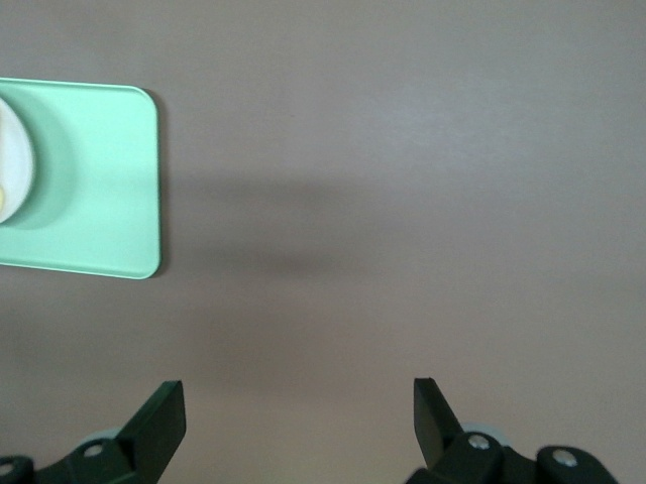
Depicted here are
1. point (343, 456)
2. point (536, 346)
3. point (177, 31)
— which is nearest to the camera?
point (177, 31)

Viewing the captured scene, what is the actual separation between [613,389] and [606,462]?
0.114 m

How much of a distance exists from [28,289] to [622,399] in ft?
2.878

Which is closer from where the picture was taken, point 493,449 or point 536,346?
point 493,449

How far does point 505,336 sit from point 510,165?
0.227 meters

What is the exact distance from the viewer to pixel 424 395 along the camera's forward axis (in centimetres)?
13.3

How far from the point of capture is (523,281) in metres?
0.508

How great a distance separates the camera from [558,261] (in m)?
0.497

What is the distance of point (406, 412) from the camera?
1.867ft

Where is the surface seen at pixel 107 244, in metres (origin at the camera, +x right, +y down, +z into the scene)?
(-0.316, 0.001, 0.563)

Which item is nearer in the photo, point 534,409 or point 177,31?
point 177,31

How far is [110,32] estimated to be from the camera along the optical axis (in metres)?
0.501

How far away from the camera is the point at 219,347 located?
581mm

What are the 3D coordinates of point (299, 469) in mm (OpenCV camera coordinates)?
(-42, 357, 613)

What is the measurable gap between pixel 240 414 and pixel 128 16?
22.82 inches

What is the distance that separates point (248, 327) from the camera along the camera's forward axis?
56.9 centimetres

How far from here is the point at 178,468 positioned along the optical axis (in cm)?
64.0
